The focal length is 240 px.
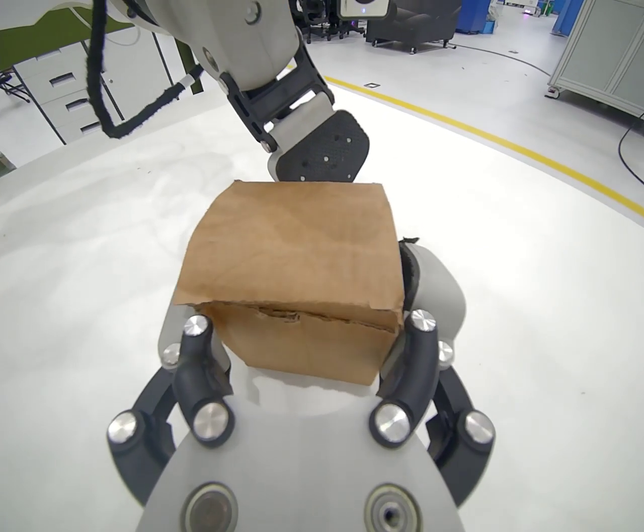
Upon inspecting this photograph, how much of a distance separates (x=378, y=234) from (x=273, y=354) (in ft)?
0.25

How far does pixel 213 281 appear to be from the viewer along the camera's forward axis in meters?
0.09

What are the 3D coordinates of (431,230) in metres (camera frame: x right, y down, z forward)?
(0.107, -0.025, 0.205)

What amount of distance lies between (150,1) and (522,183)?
31.9cm

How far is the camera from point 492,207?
21.4cm

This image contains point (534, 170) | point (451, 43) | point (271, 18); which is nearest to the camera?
point (271, 18)

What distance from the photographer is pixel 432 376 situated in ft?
0.22

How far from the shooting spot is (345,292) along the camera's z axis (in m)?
0.08

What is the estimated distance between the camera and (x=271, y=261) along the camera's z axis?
8.7 centimetres

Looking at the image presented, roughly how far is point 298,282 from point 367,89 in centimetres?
258.5

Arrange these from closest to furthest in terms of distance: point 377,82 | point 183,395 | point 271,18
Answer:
1. point 183,395
2. point 271,18
3. point 377,82

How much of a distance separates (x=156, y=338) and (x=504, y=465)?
0.732ft

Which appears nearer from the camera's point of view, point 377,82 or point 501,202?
point 501,202

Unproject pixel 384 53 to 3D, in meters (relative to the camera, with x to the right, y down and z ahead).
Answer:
(0.930, -2.494, 2.766)

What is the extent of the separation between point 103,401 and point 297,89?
0.717 feet

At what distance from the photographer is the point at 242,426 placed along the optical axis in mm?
58

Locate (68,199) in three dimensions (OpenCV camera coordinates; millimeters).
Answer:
(-294, -74, 285)

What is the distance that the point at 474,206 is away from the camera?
21.7cm

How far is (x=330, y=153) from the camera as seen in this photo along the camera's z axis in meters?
0.14

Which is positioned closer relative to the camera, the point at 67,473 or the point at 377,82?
the point at 67,473

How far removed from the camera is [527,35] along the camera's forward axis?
312.4cm

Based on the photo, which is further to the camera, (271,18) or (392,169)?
(392,169)

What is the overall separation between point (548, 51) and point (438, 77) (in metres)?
2.10
